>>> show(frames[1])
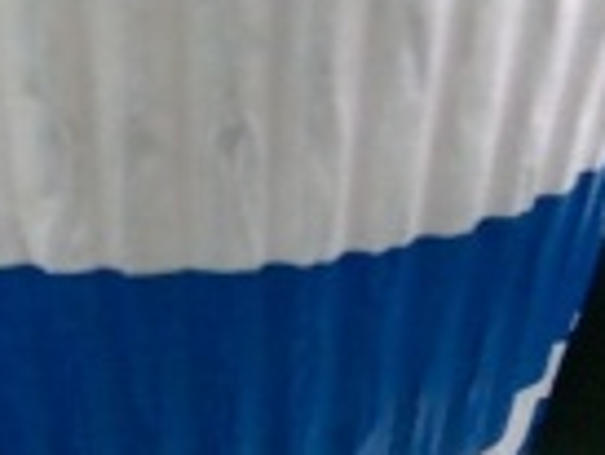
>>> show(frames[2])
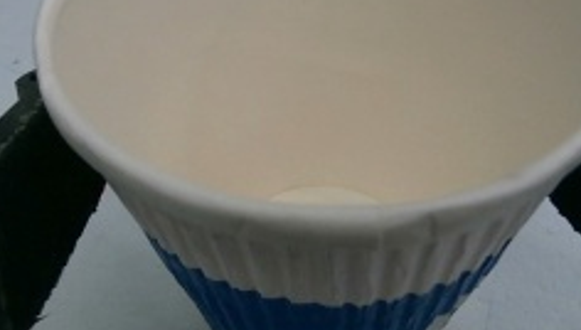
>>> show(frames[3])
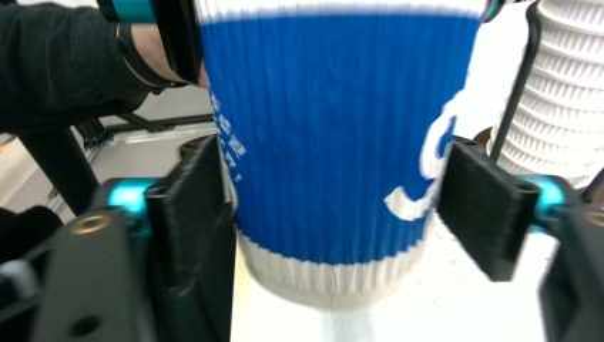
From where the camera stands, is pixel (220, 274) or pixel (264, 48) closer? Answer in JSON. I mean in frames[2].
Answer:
{"result": "pixel (220, 274)"}
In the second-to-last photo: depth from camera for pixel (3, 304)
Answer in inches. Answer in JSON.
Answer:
{"result_in": 2.8}
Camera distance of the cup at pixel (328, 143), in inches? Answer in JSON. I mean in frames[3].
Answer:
{"result_in": 2.7}
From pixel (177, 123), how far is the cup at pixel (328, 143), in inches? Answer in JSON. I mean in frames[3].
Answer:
{"result_in": 65.7}
